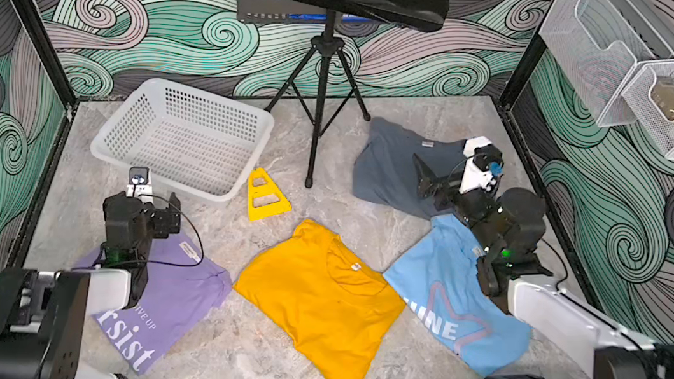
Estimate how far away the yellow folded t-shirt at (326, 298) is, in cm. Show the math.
Physical span ≈ 27.5 cm
Edge pixels: (273, 246), (379, 351)
Apparent span = sqrt((379 - 273)^2 + (351 - 246)^2) = 149 px
Focal length ≈ 460 px
Depth = focal length * physical span / apparent span = 460 * 27.5 / 149 = 84.9 cm
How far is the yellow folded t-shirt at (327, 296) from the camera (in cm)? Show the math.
Physical span ≈ 23.0 cm
Edge pixels: (287, 336), (367, 256)
Apparent span = sqrt((367 - 287)^2 + (336 - 256)^2) = 113 px
Depth = focal length * physical span / apparent span = 460 * 23.0 / 113 = 93.6 cm
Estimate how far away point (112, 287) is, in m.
0.628
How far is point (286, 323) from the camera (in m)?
0.839
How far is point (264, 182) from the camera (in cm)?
106.3
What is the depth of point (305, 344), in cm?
82.1
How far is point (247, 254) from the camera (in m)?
0.953
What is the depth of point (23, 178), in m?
1.058
